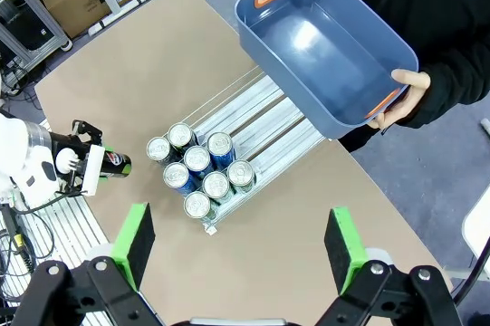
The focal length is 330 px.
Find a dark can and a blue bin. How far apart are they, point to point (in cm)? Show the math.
Dark can: pixel (196, 156), depth ≈ 63.8 cm
Blue bin: pixel (330, 52), depth ≈ 58.7 cm
Offset across the image ≈ 32.3 cm
Depth offset = 63.8 - 58.7 = 5.1 cm
Total distance = √(offset across the image² + depth offset²) = √(32.3² + 5.1²) = 32.7 cm
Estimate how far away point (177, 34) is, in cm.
91.5
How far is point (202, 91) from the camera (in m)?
0.847
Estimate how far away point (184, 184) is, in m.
0.621
